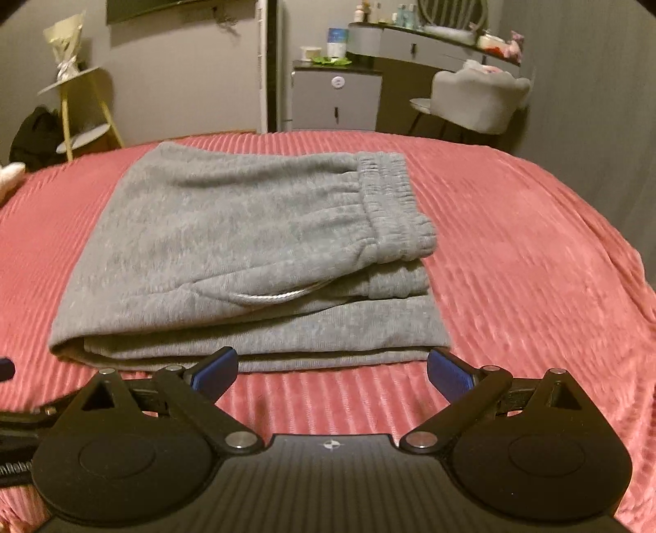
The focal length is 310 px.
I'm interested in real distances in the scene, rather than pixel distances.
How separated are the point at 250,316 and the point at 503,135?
66.20 inches

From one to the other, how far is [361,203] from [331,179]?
4.5cm

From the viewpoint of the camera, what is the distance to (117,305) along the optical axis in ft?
0.603

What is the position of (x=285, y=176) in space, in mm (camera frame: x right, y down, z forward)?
(-49, -104, 298)

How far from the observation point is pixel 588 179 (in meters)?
0.859

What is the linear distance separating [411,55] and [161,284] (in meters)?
1.431

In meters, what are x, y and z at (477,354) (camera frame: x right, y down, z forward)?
(0.119, 0.062, 0.230)

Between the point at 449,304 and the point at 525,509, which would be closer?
the point at 525,509

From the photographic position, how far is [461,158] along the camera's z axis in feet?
1.696

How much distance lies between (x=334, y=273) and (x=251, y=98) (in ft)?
5.825

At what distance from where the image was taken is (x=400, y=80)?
48.36 inches

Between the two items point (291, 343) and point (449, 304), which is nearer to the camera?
point (291, 343)

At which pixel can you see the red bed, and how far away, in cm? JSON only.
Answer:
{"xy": [533, 230], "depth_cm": 37.0}

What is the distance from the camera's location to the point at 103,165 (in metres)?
0.443

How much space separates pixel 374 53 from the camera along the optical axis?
3.626ft

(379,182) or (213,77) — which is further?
(213,77)

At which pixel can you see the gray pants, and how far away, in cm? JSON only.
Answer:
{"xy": [230, 246], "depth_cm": 24.3}

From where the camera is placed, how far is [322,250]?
0.743 ft

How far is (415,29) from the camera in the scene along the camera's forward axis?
1118 millimetres
